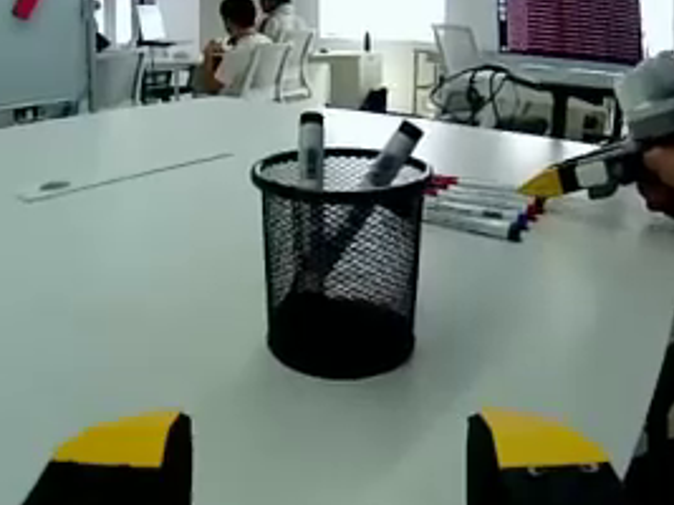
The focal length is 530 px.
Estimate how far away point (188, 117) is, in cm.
108.5
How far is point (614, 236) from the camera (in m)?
0.433
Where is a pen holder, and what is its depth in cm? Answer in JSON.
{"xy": [339, 241], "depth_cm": 23.5}
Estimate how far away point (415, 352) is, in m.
0.279
